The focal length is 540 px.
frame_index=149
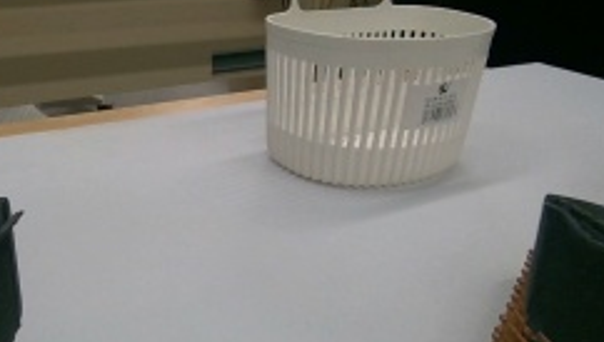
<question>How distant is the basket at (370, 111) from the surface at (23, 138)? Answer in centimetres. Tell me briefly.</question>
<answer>About 27.7cm, straight-line.</answer>
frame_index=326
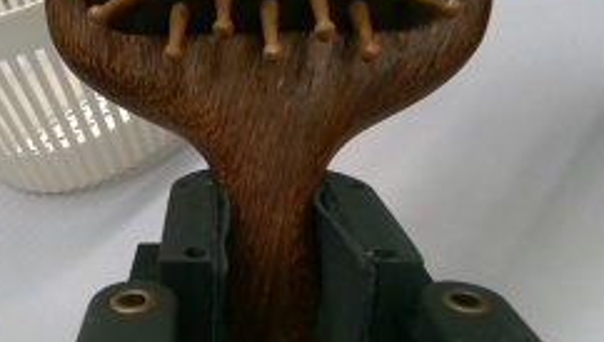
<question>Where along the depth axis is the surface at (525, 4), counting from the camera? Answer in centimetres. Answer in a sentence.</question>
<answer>I'd estimate 35.7cm.</answer>
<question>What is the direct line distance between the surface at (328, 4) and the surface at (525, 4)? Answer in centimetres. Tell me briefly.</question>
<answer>Close to 31.1cm.</answer>
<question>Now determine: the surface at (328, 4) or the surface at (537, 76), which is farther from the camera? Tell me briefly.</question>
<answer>The surface at (537, 76), I'd say.</answer>
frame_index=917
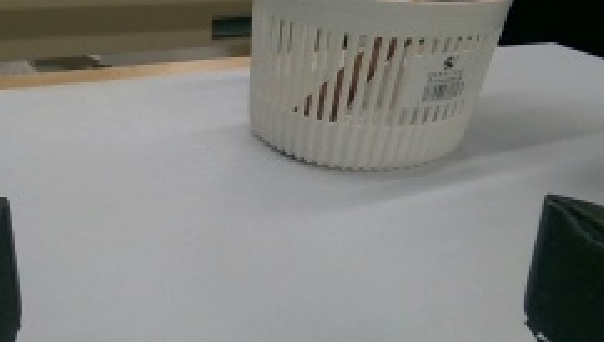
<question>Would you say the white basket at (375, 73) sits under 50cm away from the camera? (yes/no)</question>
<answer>Yes.</answer>
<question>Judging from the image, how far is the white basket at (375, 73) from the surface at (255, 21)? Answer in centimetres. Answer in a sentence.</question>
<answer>That's roughly 8.1cm.</answer>
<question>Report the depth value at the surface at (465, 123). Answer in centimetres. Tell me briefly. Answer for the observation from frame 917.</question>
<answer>Approximately 36.3cm.</answer>
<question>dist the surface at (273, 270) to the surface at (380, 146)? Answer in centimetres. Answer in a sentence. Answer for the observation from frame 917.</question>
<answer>It's about 11.8cm.</answer>
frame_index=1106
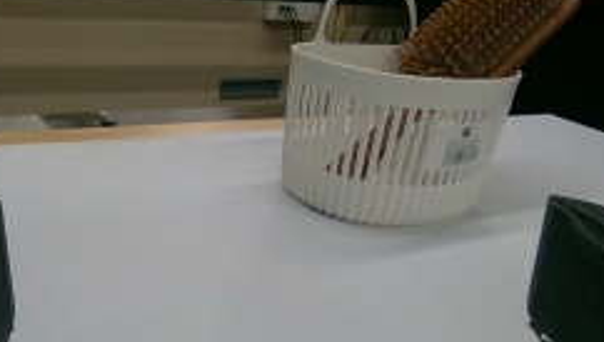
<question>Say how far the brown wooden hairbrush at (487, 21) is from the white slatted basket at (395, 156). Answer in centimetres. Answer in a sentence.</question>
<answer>That's roughly 13.6cm.</answer>
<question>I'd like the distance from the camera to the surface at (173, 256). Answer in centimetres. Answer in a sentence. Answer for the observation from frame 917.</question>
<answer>It's roughly 24.0cm from the lens.</answer>
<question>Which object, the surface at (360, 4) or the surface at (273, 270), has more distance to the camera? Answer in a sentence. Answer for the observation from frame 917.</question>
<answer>The farther one is the surface at (360, 4).</answer>
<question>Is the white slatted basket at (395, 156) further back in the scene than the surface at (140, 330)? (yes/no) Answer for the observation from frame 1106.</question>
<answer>Yes.</answer>
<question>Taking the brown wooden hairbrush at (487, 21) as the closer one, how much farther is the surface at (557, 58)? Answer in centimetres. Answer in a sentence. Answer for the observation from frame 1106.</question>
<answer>That's about 75.0cm.</answer>
